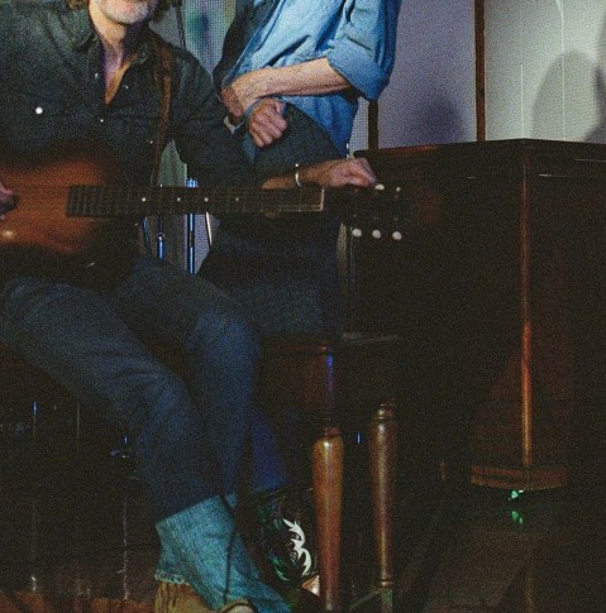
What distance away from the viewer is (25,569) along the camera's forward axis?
277 centimetres

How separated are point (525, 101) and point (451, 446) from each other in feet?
3.73

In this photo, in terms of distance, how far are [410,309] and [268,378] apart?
173 cm

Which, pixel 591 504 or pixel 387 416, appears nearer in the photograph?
pixel 387 416

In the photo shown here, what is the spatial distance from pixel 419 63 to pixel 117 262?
2230mm

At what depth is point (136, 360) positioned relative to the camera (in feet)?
6.70

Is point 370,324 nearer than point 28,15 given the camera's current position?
No

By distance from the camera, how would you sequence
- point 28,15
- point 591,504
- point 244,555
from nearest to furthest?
point 244,555, point 28,15, point 591,504

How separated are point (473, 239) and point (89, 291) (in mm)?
1709

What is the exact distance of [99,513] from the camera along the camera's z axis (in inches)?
136

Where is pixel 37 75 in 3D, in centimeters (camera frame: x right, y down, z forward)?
(-49, -43, 233)

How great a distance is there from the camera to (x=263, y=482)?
2430 mm

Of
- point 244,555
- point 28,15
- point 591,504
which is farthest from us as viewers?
point 591,504

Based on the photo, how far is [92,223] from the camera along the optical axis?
85.2 inches

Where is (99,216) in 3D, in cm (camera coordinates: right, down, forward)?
(-35, -15, 216)

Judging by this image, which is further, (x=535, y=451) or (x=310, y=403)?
(x=535, y=451)

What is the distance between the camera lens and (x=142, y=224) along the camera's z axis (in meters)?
2.58

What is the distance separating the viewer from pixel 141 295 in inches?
86.8

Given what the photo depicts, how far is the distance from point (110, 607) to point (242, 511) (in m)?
0.34

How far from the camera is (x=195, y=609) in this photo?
1947 mm

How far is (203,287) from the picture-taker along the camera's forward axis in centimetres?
218

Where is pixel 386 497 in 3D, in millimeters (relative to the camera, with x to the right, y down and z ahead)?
(141, 325, 2230)

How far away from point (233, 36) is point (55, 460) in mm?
1845
